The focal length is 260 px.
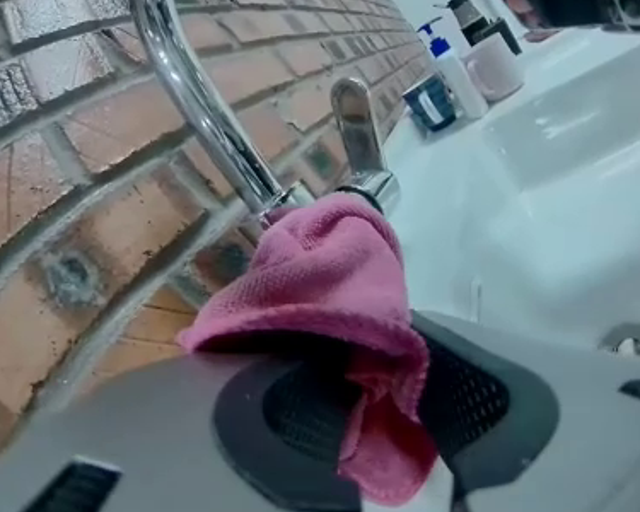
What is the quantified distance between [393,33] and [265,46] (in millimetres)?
681

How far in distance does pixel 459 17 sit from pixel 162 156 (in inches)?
35.18

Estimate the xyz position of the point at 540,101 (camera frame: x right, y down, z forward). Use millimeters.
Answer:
(293, -196, 222)

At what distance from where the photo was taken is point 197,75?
3.99 inches

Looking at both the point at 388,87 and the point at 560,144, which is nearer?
the point at 560,144

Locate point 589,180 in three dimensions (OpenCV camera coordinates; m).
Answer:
(0.345, -0.078, 0.211)

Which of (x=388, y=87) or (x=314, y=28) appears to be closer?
(x=314, y=28)

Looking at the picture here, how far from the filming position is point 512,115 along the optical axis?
254 millimetres

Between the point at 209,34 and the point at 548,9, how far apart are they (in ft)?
0.948

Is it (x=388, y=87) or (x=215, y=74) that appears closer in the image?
(x=215, y=74)

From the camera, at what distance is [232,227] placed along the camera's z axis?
19.1cm

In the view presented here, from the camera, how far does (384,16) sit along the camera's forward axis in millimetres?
624

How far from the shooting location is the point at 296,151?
0.814 feet

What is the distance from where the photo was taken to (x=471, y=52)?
26.1 centimetres

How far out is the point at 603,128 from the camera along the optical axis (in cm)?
18.3

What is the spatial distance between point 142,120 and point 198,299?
12.9 cm

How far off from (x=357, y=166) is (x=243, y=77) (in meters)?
0.160

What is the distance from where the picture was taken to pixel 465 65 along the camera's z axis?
10.62 inches

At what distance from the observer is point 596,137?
194 mm

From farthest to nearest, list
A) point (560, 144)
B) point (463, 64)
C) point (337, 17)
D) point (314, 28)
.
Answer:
1. point (337, 17)
2. point (314, 28)
3. point (463, 64)
4. point (560, 144)

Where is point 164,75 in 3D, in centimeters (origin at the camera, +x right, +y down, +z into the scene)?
(-7.9, -7.9, 9.8)

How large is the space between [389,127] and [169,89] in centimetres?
38.9

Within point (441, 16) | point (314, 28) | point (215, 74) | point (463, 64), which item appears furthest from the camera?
point (441, 16)
